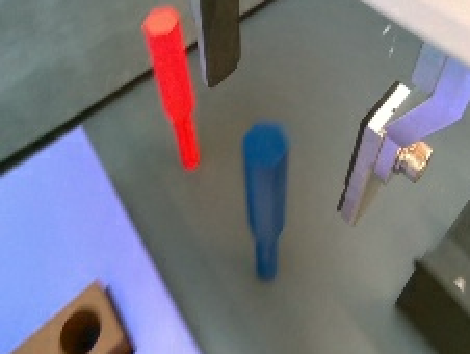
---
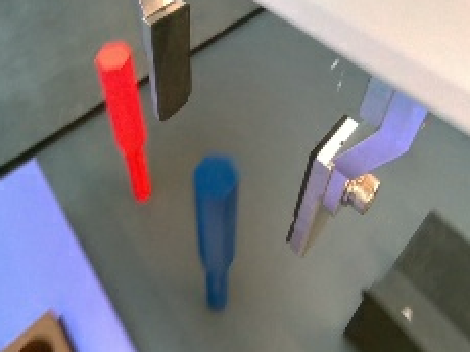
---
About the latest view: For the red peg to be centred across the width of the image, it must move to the right.
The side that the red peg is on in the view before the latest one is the left.
